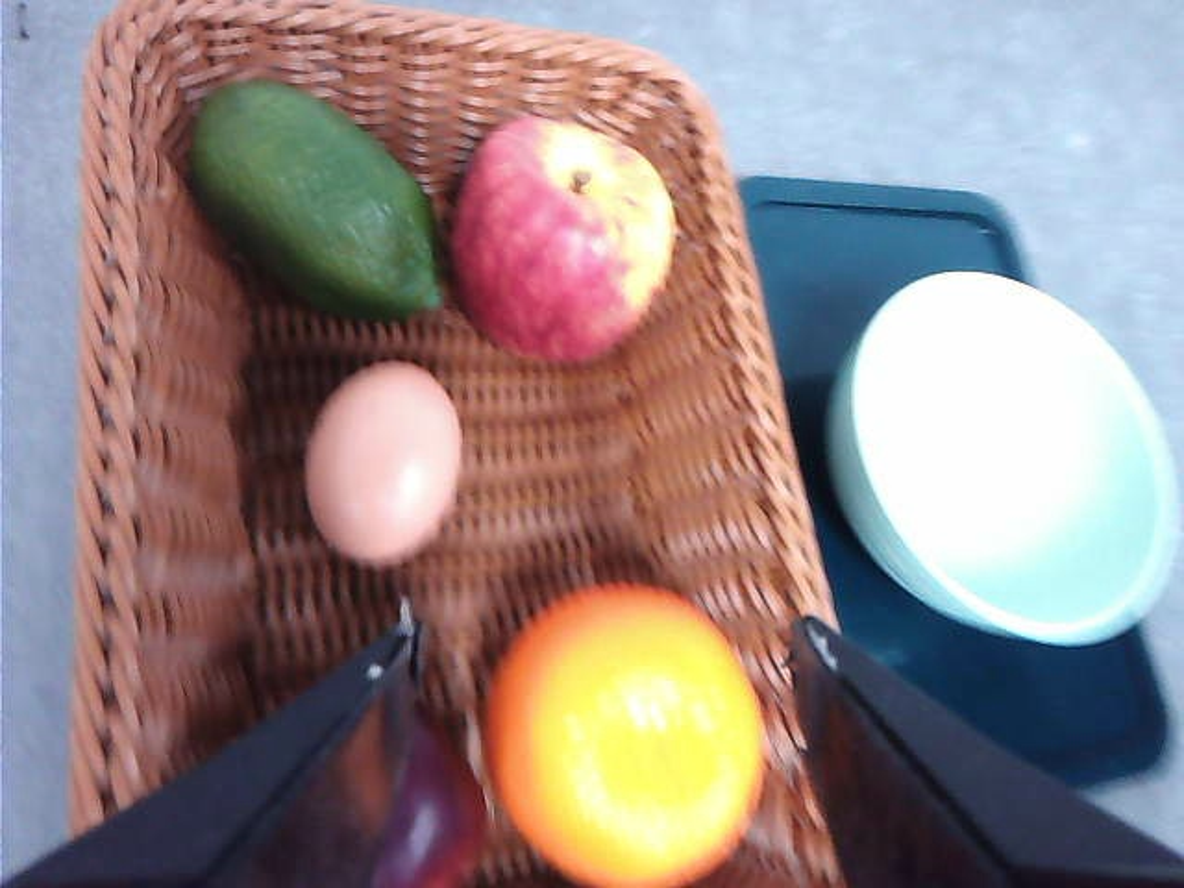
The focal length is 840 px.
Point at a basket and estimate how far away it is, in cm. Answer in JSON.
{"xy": [639, 463], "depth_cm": 30.8}
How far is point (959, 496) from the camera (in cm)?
36.2
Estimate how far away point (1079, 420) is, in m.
0.354
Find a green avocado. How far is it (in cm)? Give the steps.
Pixel: (306, 193)
Opposite edges: (268, 269), (373, 140)
Size in the image = √((373 − 268)² + (269 − 140)²) = 166 px
Physical size ≈ 5.1 cm
Distance = focal length × physical size / size in the image = 840 × 5.1 / 166 = 25.8 cm
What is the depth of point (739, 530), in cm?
27.4
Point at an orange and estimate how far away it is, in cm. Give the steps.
Pixel: (622, 720)
Opposite edges: (485, 736), (763, 736)
Size in the image = 763 − 485 = 278 px
Physical size ≈ 7.7 cm
Distance = focal length × physical size / size in the image = 840 × 7.7 / 278 = 23.3 cm
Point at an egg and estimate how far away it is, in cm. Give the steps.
Pixel: (383, 443)
Opposite edges: (383, 363), (383, 563)
Size in the image = 563 − 363 = 200 px
Physical size ≈ 6.0 cm
Distance = focal length × physical size / size in the image = 840 × 6.0 / 200 = 25.2 cm
